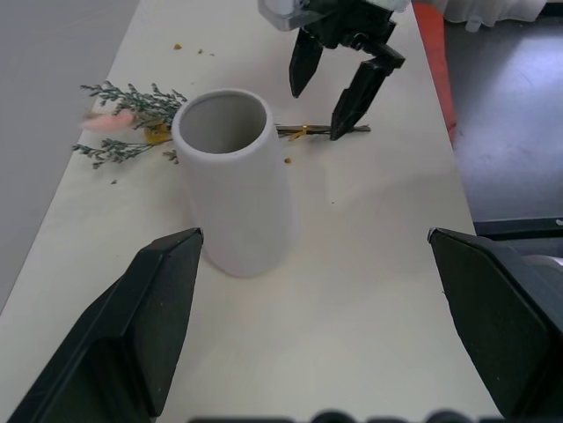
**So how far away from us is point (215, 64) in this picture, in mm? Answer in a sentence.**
I'd say 437 mm.

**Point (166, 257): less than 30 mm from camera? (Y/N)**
N

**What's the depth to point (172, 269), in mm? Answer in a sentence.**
It's about 78 mm away.

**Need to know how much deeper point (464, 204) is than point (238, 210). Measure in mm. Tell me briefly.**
97 mm farther.

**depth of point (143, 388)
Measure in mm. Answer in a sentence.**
It's 64 mm away.

